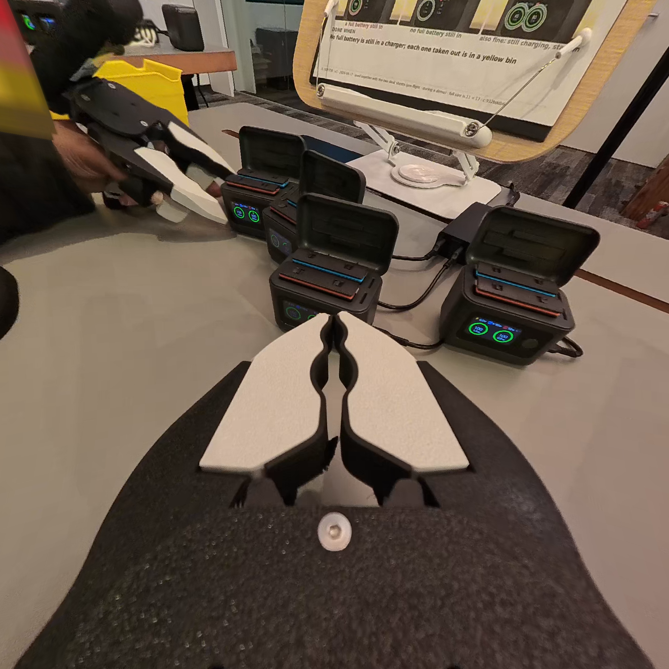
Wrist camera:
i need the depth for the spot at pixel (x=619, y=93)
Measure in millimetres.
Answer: 2468 mm
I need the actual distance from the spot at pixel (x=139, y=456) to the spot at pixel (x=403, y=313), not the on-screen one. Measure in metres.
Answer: 0.218 m
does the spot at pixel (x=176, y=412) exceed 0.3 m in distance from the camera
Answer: no
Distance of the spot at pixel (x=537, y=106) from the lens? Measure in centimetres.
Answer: 24.6 cm
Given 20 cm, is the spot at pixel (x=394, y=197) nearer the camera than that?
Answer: no
